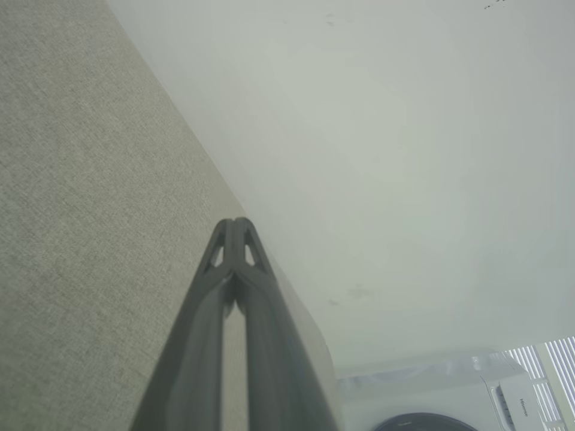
(1) How much farther away does the spot at 315,273 sit than the spot at 404,116? No need to be exact.
Solution: 25 cm.
(2) which of the spot at 88,407 and the spot at 36,392 does the camera see from farther away
Solution: I think the spot at 88,407.
(3) Of the spot at 442,322 and the spot at 85,91, which has the smaller depth?
Solution: The spot at 85,91, it seems.
(4) Determine whether the spot at 468,245 is located at a distance greater than 200 cm from the camera. Write 1 for yes and 0 for no.
Solution: 0
